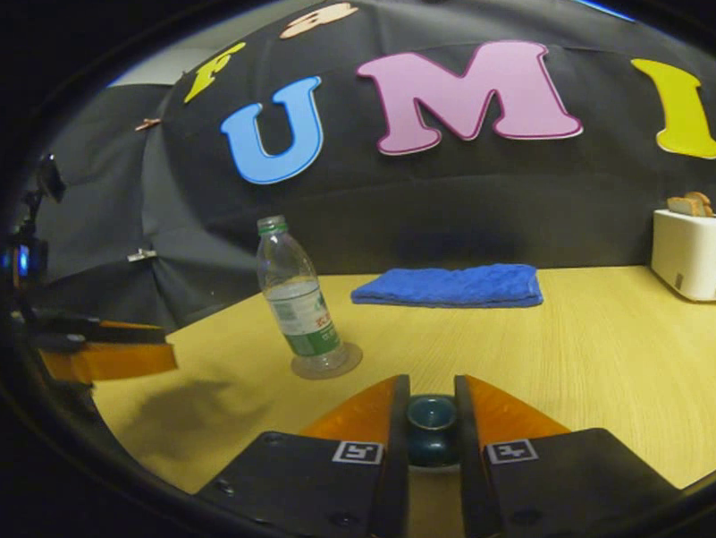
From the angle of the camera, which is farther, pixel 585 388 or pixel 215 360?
pixel 215 360

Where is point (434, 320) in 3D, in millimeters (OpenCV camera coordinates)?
(114, 87, 390)

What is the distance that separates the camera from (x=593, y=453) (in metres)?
0.034

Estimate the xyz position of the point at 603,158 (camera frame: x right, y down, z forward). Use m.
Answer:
(0.399, -0.243, 0.275)

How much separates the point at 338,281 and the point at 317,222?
176 millimetres

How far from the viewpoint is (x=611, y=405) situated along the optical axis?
4.64 inches

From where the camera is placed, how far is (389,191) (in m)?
0.525

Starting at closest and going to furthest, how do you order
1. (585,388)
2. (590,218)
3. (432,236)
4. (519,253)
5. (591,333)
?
(585,388), (591,333), (590,218), (519,253), (432,236)

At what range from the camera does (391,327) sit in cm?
40.3

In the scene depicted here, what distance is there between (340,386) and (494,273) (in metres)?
0.356

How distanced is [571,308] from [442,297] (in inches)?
8.32

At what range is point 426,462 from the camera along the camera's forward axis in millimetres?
85

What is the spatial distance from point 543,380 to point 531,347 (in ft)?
0.215

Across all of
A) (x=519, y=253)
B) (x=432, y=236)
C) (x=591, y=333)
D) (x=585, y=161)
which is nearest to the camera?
(x=591, y=333)

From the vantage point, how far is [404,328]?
0.389 metres

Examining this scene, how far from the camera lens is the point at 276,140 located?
57.1 cm

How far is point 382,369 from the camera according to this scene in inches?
11.76

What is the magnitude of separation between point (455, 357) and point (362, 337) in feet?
0.491

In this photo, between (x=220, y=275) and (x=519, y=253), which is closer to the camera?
(x=519, y=253)

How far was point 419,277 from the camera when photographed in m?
0.539

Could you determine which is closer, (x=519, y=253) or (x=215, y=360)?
(x=215, y=360)

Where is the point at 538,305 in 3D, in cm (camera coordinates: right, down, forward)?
(26.7, 6.0, 33.7)

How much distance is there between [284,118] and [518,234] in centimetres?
61.3
